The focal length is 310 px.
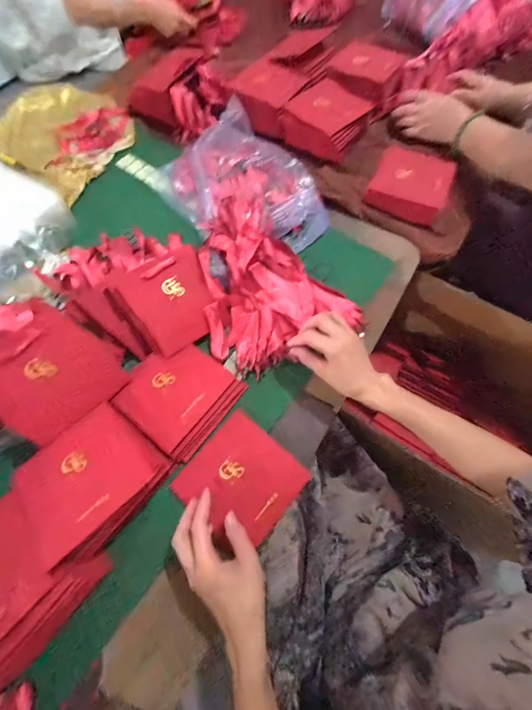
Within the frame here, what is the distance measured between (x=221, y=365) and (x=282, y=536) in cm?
26.8

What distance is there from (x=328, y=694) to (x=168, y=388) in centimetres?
44.3

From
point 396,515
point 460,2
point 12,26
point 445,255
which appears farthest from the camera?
point 12,26

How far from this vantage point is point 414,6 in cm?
85.0

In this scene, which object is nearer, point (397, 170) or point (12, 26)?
point (397, 170)

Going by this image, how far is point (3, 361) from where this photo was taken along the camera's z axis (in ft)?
1.28

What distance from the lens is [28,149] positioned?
0.71m

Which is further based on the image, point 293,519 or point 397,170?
point 397,170

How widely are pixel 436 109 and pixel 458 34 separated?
383 mm

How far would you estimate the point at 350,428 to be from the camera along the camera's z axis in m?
0.59

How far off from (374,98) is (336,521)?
867 millimetres

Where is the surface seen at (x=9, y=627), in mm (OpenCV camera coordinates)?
(-263, 279, 319)

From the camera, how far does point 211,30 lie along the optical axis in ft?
2.92

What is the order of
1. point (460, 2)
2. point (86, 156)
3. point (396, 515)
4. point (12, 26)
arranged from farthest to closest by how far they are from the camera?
point (12, 26) → point (460, 2) → point (86, 156) → point (396, 515)

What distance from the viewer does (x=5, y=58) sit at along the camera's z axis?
157.3 cm

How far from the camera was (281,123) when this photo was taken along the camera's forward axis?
66.6cm

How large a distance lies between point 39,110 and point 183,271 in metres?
0.64

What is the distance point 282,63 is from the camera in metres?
0.76

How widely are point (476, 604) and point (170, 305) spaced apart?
0.51 meters

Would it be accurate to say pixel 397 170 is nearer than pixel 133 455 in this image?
No

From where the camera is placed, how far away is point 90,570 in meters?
0.37

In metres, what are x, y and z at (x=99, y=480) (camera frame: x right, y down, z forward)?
(-0.205, 0.154, 0.382)

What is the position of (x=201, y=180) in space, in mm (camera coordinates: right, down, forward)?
(-127, -342, 610)
